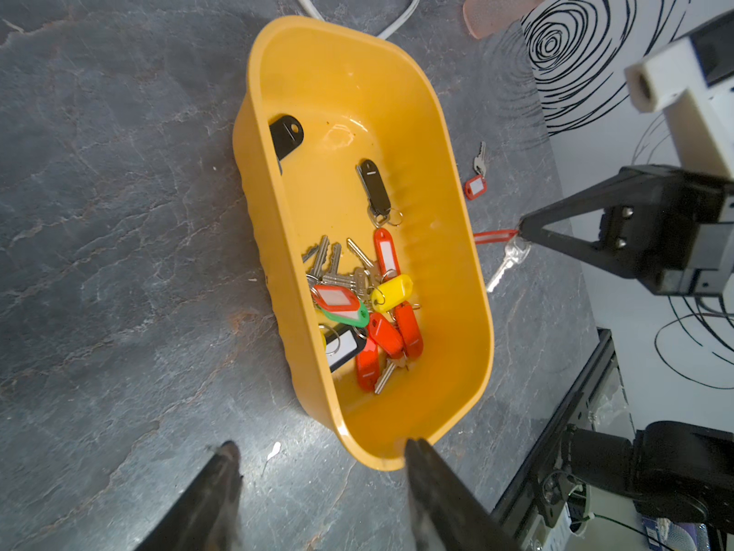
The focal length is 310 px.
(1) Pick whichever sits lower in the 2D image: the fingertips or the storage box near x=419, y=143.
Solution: The fingertips
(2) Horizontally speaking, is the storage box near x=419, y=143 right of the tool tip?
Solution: Yes
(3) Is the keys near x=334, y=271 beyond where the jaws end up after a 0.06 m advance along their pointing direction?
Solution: Yes
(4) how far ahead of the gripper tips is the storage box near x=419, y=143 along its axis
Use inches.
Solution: 8 in
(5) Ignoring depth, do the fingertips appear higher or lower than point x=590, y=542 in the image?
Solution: Higher
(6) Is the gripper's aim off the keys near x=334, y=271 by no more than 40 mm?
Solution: Yes
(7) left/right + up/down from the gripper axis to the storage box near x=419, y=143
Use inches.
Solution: Right by 3 in, up by 3 in
